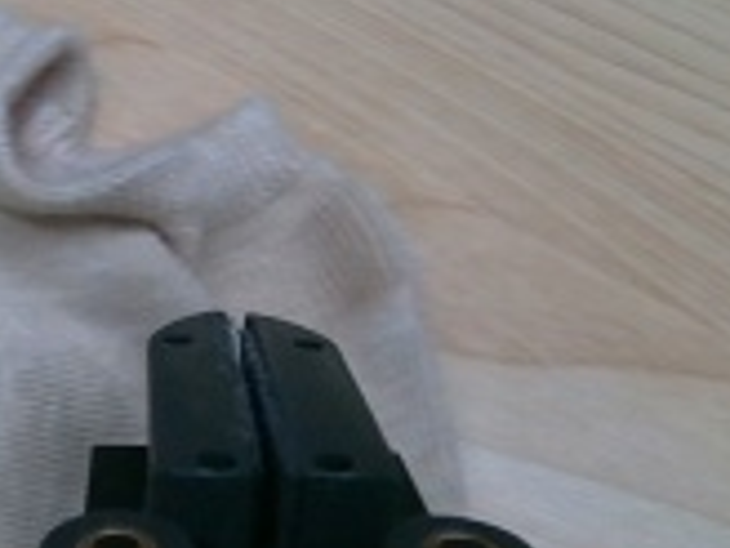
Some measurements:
nearer the camera, the surface at (x=117, y=20) or the surface at (x=109, y=220) ... surface at (x=109, y=220)
the surface at (x=233, y=82) distance from viewpoint (inches) ... 5.8
camera-to-surface at (x=723, y=345) distance (inches) ... 5.5
additional distance the surface at (x=242, y=269) beyond the surface at (x=46, y=443) (inches) ... 0.9
the surface at (x=482, y=389) camera range (inches) ... 5.0
